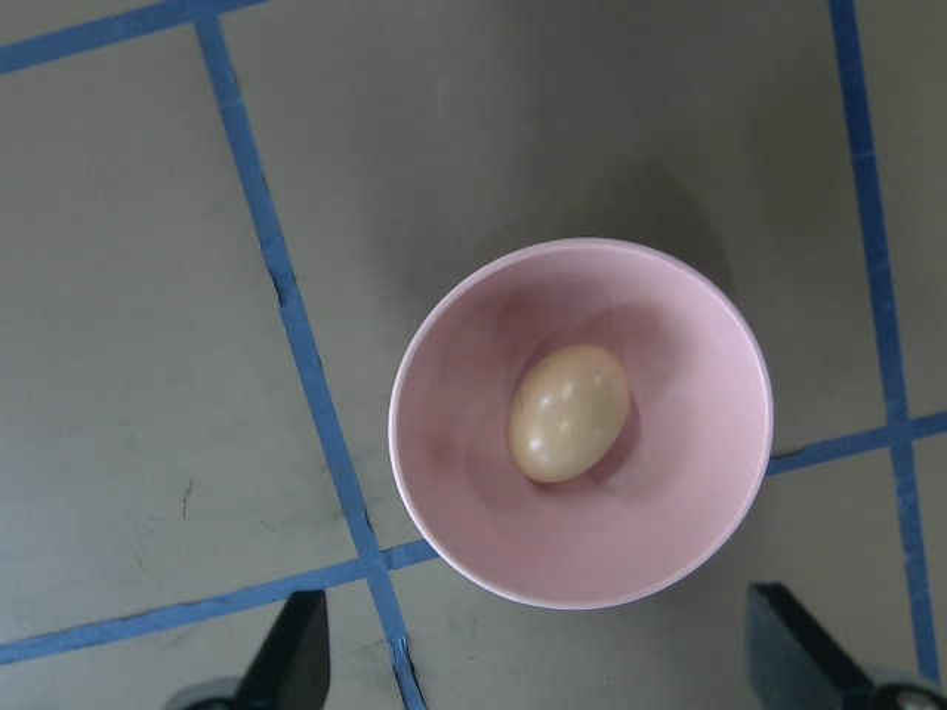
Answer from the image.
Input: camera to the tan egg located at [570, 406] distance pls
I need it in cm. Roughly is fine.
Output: Approximately 26 centimetres.
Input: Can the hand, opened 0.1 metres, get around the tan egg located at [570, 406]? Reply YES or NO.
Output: YES
